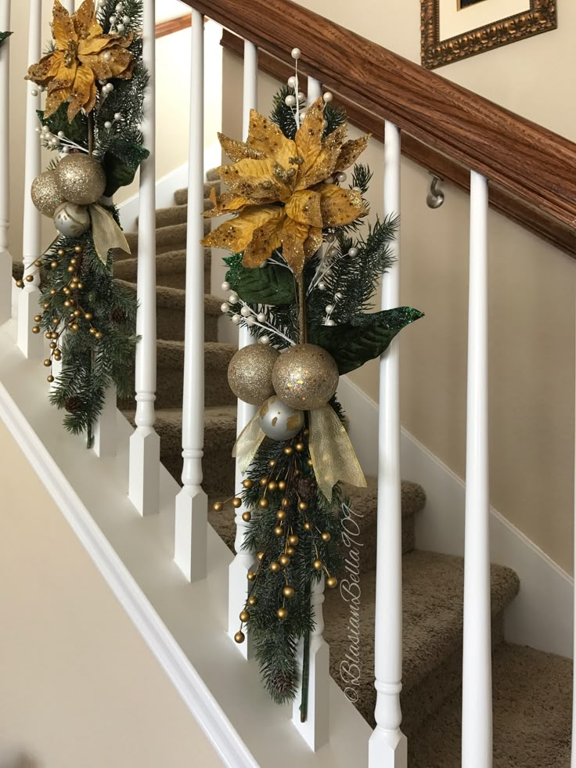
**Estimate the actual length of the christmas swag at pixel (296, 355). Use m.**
Estimated 0.823 m.

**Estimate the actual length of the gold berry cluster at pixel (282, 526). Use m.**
Estimated 0.278 m.

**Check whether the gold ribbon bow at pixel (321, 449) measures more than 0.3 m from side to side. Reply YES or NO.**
NO.

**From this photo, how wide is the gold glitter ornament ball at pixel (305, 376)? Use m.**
It's about 0.079 m across.

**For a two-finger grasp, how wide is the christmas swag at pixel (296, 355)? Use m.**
About 0.232 m across.

